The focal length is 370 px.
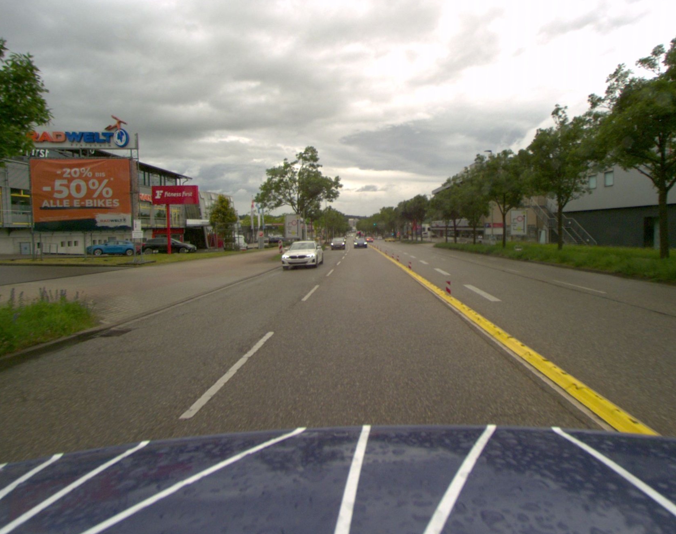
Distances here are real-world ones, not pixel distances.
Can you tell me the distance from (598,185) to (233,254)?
3774 cm

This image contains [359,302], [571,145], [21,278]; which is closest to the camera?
[359,302]

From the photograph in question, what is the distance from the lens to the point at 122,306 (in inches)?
401

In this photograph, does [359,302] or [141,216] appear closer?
[359,302]

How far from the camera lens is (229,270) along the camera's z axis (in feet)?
64.2

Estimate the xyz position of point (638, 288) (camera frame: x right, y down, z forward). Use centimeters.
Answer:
(994, 70, 1149)

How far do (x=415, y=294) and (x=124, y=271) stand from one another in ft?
47.4

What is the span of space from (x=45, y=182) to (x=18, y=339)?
18.4m

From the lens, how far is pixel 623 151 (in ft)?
39.3

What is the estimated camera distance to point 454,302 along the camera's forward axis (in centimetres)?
896

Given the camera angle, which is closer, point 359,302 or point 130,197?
point 359,302

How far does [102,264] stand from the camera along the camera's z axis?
20.4 meters

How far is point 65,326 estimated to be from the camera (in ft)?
23.3

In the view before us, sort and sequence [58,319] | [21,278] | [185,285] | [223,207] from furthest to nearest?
[223,207]
[21,278]
[185,285]
[58,319]

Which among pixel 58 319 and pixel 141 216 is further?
pixel 141 216

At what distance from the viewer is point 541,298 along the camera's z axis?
9.48 metres

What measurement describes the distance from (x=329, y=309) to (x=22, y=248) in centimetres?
3466

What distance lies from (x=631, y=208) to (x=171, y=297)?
3917cm

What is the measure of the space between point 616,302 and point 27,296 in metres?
15.7

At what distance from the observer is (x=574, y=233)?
41892 millimetres

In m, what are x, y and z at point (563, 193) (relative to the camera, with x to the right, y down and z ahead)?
(13.75, -4.46, 21.07)

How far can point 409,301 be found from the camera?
9359 mm

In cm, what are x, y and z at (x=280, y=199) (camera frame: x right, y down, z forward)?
(-507, -633, 3419)
